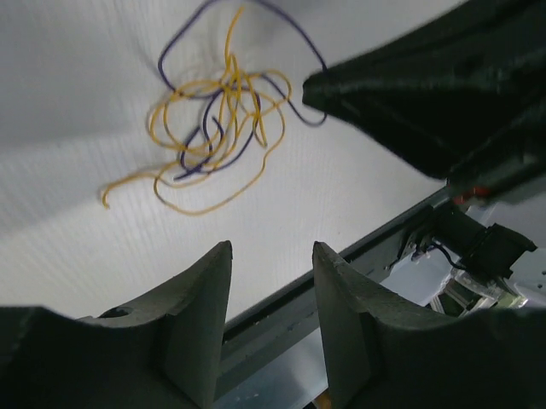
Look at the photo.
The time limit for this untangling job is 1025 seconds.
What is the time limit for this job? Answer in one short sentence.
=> The time limit is 1025 seconds.
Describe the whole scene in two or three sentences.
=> Two thin cables, one orange-yellow and one blue-purple, lie tangled together on a pale surface. A dark, ridged gripper-like part reaches in from the right, close to the blue-purple cable. Two black fingers rise from the bottom edge, and a dark rail runs diagonally along the edge of the surface.
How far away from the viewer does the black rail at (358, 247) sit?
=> The black rail at (358, 247) sits about 43.5 cm away.
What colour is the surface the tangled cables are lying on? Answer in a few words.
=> White or pale grey
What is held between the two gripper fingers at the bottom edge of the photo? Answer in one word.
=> Nothing
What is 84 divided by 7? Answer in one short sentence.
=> 84 divided by 7 is 12.
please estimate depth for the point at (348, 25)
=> 20.8 cm, roughly.
